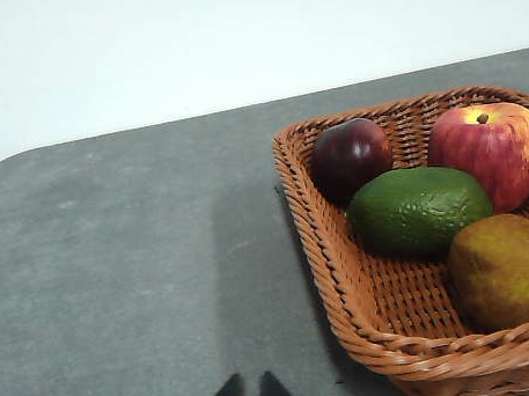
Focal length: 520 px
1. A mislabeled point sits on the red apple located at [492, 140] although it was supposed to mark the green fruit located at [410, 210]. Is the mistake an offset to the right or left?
right
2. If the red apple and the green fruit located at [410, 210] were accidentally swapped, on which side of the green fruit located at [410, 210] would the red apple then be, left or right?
left
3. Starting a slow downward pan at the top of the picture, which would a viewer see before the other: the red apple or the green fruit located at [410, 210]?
the red apple
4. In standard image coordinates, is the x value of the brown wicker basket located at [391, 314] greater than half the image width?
yes
